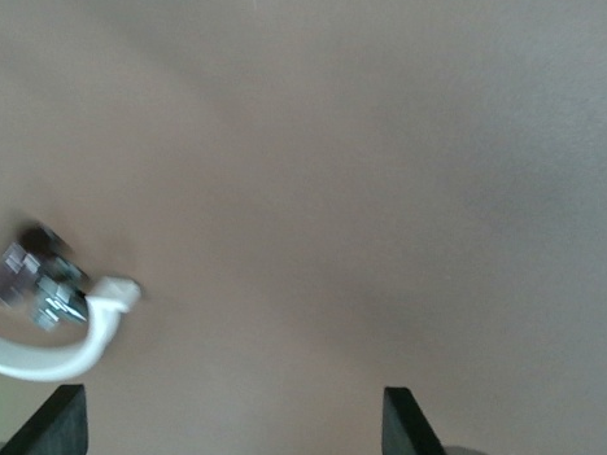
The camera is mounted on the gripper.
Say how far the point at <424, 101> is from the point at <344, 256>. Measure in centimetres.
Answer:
about 10.9 cm
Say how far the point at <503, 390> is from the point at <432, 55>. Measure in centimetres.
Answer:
about 25.0 cm
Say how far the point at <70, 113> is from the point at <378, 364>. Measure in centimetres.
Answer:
about 27.2 cm
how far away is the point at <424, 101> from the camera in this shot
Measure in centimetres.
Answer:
about 27.5 cm
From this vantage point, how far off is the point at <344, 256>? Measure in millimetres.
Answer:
about 329 mm
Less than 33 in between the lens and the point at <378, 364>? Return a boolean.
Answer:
true
